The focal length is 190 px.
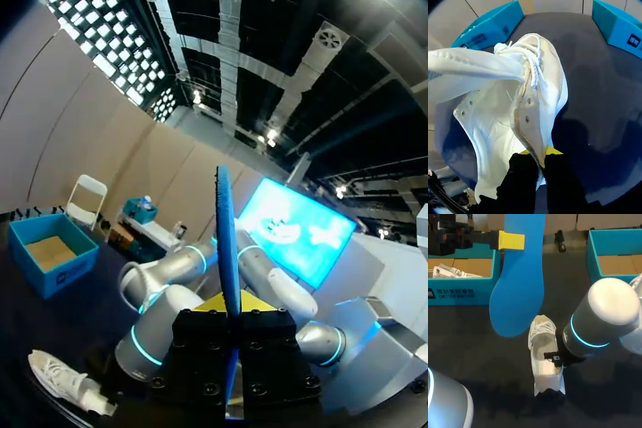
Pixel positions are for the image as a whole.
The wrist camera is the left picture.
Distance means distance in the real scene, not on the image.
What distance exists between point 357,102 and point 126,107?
4.24 meters

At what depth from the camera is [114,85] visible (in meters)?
1.74

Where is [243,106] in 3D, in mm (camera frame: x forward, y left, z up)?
(5599, -883, 3650)

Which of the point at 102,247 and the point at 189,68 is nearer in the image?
the point at 102,247

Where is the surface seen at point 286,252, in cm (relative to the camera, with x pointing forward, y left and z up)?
(155.5, -63.7, -34.4)

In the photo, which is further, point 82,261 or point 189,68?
point 189,68

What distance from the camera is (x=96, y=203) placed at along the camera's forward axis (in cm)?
248.7

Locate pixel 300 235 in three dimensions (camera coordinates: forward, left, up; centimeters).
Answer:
(150.3, -74.9, -18.9)

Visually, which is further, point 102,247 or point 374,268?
point 374,268

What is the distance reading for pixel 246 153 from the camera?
7346mm

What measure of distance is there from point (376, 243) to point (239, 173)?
2.39m

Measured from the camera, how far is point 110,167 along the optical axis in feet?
8.15

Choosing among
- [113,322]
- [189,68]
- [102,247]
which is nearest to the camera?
[113,322]

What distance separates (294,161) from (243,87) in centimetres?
366.9

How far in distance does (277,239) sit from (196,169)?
138.4 centimetres

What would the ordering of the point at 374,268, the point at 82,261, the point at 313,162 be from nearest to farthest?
the point at 82,261 → the point at 374,268 → the point at 313,162

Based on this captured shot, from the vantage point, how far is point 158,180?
253.5 cm

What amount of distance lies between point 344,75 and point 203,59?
154.76 inches

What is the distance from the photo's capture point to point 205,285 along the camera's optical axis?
7.369ft

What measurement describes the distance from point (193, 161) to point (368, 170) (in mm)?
5106

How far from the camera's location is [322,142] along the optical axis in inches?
184.02

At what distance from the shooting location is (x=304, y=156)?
5.76 m

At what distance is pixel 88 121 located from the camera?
1.74 m
